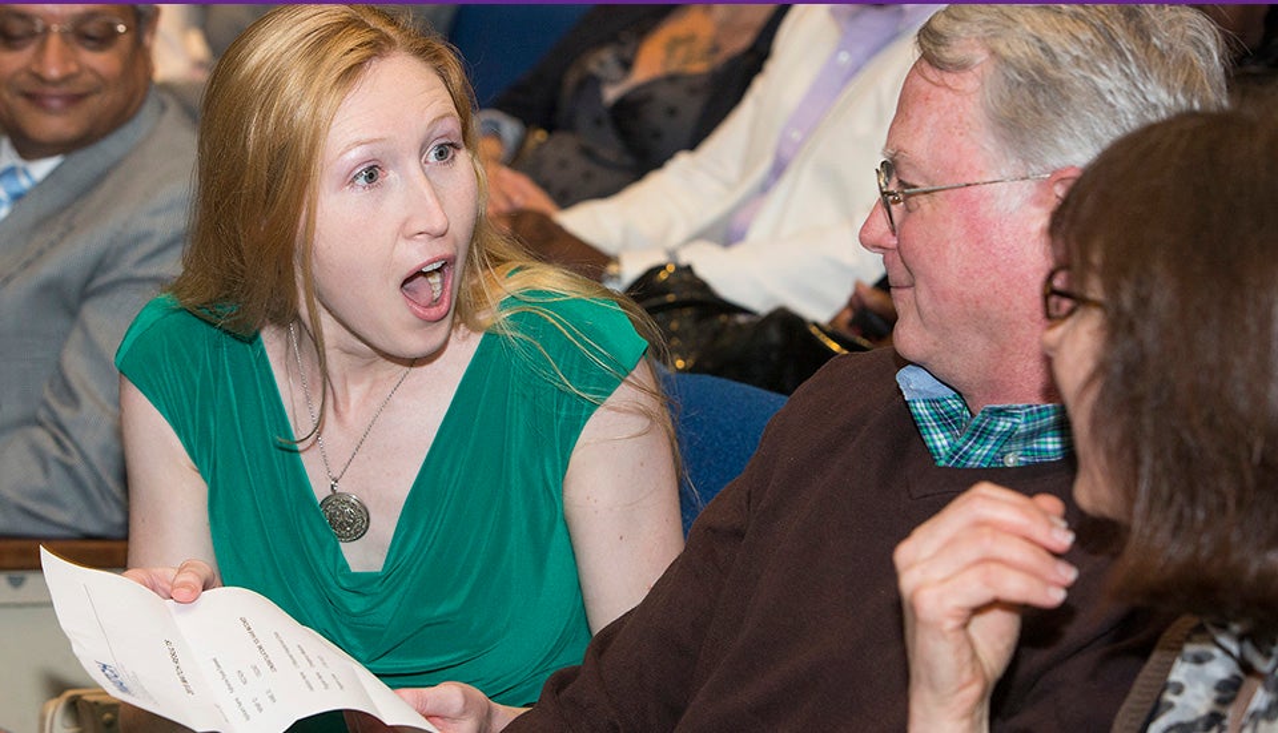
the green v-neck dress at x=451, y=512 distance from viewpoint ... 5.2 feet
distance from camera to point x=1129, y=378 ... 3.6 feet
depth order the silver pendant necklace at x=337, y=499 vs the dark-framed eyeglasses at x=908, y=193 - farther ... the silver pendant necklace
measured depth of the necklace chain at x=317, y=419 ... 5.2 feet
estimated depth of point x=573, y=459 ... 5.1 feet
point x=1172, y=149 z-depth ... 3.7 feet
